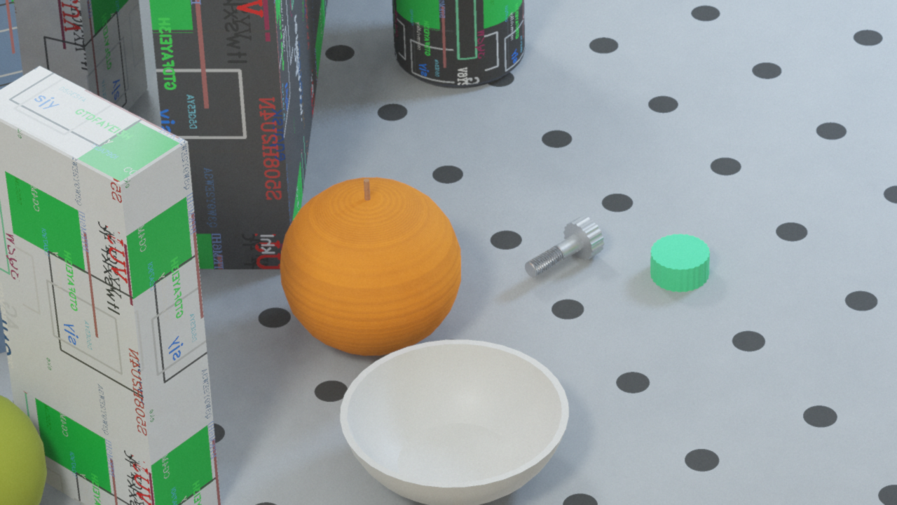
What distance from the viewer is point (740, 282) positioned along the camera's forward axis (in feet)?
5.052

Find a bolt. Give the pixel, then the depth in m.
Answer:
[574,243], 1.546 m

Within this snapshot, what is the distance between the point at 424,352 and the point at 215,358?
0.106 meters

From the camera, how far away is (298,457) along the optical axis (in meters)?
1.451

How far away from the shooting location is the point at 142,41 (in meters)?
1.660

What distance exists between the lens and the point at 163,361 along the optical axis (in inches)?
53.31

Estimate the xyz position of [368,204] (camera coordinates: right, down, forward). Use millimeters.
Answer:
(-35, -21, 1470)

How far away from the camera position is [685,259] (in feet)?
5.031

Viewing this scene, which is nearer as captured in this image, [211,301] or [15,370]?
[15,370]

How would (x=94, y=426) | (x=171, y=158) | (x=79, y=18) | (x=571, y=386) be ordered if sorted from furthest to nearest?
1. (x=79, y=18)
2. (x=571, y=386)
3. (x=94, y=426)
4. (x=171, y=158)

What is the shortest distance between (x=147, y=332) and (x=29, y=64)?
322 mm

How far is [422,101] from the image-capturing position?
1.663 meters

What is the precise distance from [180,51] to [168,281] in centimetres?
17.9

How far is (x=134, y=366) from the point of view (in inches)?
52.99

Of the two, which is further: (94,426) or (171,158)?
(94,426)

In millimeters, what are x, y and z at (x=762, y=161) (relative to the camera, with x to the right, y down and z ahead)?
(151, -44, 1614)

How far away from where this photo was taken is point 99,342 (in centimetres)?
135.5

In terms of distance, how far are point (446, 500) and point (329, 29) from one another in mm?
393
